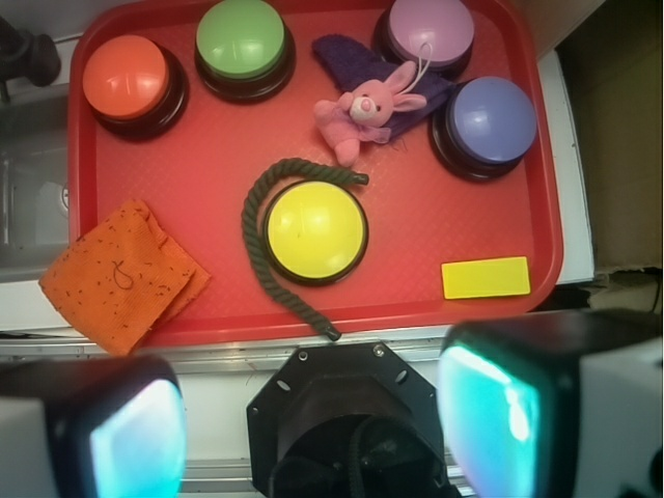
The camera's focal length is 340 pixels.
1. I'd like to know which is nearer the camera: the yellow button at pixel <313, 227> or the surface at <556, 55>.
The yellow button at pixel <313, 227> is nearer.
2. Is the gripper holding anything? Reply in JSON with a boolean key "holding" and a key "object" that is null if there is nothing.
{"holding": false, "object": null}
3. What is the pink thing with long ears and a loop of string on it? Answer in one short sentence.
It is a small plush bunny toy.
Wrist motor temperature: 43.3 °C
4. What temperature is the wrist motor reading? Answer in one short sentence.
The wrist motor is reading 43.3 °C.
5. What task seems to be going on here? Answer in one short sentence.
The gripper seems to be over a tray of assorted objects, perhaps to pick one up or press a button, but the exact task isn't clear.
